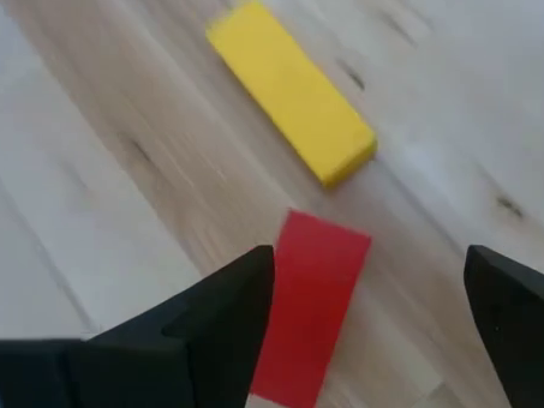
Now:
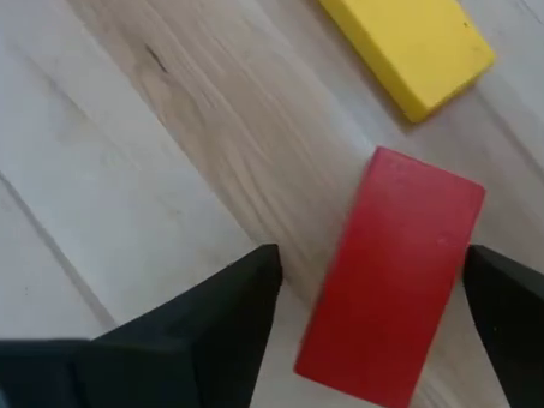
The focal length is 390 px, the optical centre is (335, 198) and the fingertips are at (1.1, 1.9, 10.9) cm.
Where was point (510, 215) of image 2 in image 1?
[412, 254]
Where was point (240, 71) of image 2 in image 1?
[199, 156]
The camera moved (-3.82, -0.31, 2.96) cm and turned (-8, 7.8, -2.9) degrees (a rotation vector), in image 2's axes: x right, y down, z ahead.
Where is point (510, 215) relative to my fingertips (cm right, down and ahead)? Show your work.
In image 1: (412, 254)
Lens distortion: small
Without the rotation = (412, 254) rotated by (8, -7.8, 2.9) degrees = (356, 201)
Disparity in x = 356 − 510 = -154 px
Pixels from centre = 356 − 335 = 21 px
Depth = (focal length × move right − pixels from centre × move ahead) ÷ disparity = (390 × (-3.82) − 21 × 2.96) ÷ (-154) = (-1489.8 − 62.16) ÷ (-154) = -1551.96 ÷ (-154) = 10.1 cm
Right of the camera = (x − centre x) × depth ÷ focal length = (510 − 335) × 10.1 ÷ 390 = 4.5 cm
Down from the camera = (y − centre y) × depth ÷ focal length = (215 − 198) × 10.1 ÷ 390 = 0.4 cm
Offset = (right, down, depth) − fingertips = (4.5, 0.4, 10.1) − (1.1, 1.9, 10.9) = (3.4, -1.5, -0.8) cm
Is that point where the fingertips would close? maybe
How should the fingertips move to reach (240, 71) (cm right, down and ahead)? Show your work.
In image 1: (199, 156)
Lens distortion: small
Without the rotation = (199, 156) rotated by (8, -7.8, 2.9) degrees = (135, 86)
Disparity in x = 135 − 240 = -105 px
Pixels from centre = 135 − 335 = -200 px
Depth = (focal length × move right − pixels from centre × move ahead) ÷ disparity = (390 × (-3.82) − (-200) × 2.96) ÷ (-105) = (-1489.8 − (-592)) ÷ (-105) = -897.8 ÷ (-105) = 8.6 cm
Right of the camera = (x − centre x) × depth ÷ focal length = (240 − 335) × 8.6 ÷ 390 = -2.1 cm
Down from the camera = (y − centre y) × depth ÷ focal length = (71 − 198) × 8.6 ÷ 390 = -2.8 cm
Offset = (right, down, depth) − fingertips = (-2.1, -2.8, 8.6) − (1.1, 1.9, 10.9) = (-3.2, -4.7, -2.3) cm
Is that point where the fingertips would close? no
